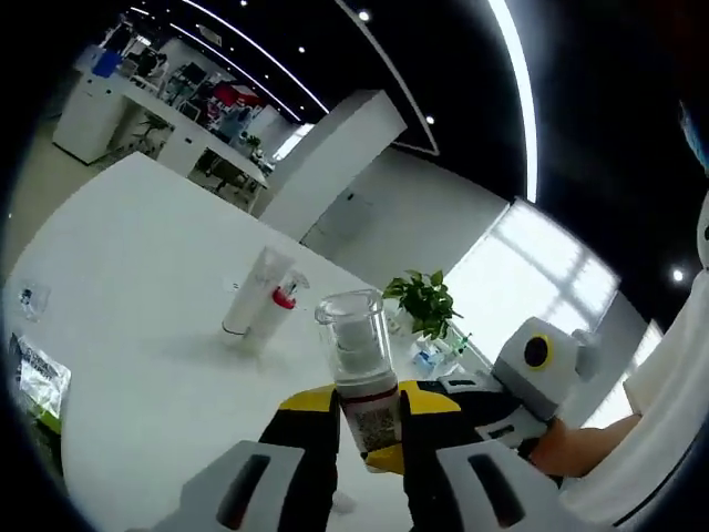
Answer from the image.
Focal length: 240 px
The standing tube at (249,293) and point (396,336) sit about 0.87 m from each other.
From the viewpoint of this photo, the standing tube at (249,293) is 0.31 m away.
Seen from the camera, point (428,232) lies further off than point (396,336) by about 1.72 m.
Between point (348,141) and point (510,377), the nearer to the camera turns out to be point (510,377).
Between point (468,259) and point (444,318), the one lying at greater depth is point (468,259).
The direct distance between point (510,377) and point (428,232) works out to 2.82 m.
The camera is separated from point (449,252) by 2.59 m.
